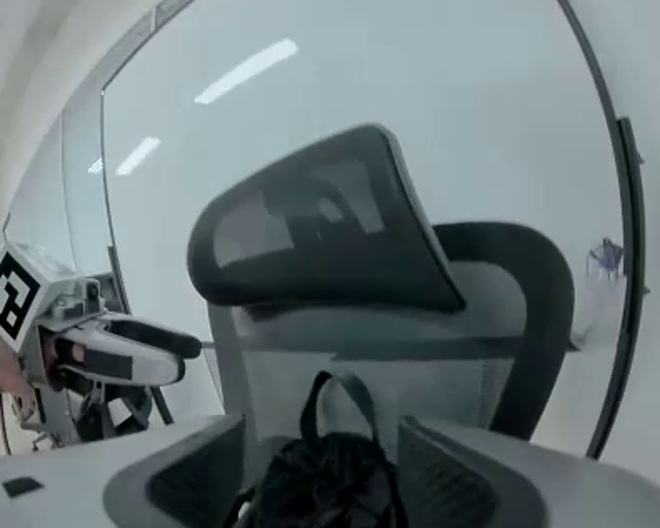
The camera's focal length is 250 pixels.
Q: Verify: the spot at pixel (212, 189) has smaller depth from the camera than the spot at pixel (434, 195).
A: nope
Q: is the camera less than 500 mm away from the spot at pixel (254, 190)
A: yep
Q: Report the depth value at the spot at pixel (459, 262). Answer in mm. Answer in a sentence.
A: The scene depth at the spot at pixel (459, 262) is 241 mm.
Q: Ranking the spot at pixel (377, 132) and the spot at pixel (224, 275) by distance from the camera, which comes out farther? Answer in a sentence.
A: Between the spot at pixel (377, 132) and the spot at pixel (224, 275), the greater distance from the camera belongs to the spot at pixel (224, 275).
